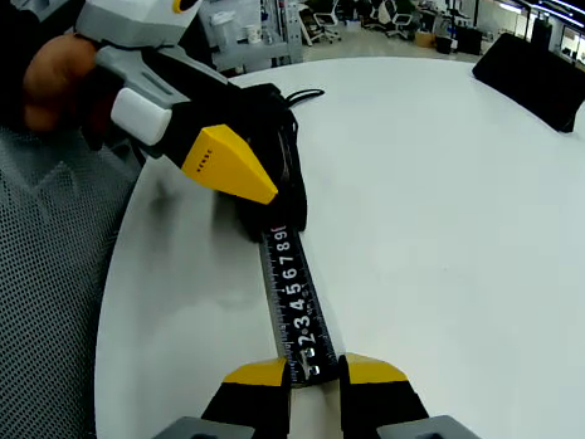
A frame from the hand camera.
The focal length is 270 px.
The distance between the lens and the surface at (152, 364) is 0.127 m.
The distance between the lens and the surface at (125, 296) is 0.162 m.
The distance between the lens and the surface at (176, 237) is 0.193 m.
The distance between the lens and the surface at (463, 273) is 0.141 m.
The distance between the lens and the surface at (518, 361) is 0.094 m.
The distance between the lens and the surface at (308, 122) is 0.285 m.
